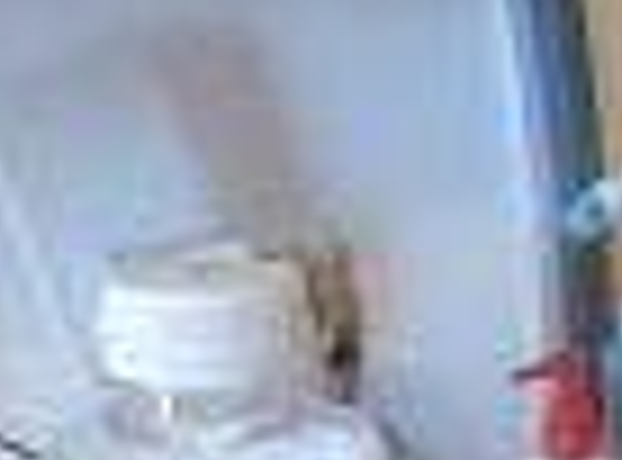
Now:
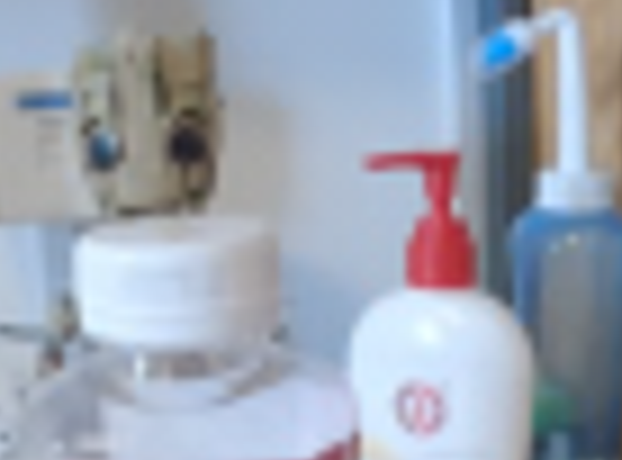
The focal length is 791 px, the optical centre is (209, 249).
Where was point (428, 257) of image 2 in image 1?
[561, 441]
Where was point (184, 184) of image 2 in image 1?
[340, 384]
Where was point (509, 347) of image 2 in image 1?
out of view
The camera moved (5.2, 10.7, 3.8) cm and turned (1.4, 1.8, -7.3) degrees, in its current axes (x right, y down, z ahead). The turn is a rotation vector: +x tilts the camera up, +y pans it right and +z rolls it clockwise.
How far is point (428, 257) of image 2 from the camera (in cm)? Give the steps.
Match in image 1: (561, 441)
Lens distortion: too large to triangulate
Estimated depth ~ 28.0 cm
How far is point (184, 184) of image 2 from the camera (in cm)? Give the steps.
Match in image 1: (340, 384)
Lens distortion: small
Corrected for the turn = (340, 384) rotated by (-1.4, -1.8, 7.3) degrees = (296, 417)
Disparity in y = 417 - 184 = 233 px
Pixels from centre = 417 - 249 = 168 px
Depth = (focal length * move down - pixels from centre * move ahead) / disparity = (791 * 10.7 - 168 * 3.8) / 233 = (8463.7 - 638.4) / 233 = 7825.3 / 233 = 33.6 cm
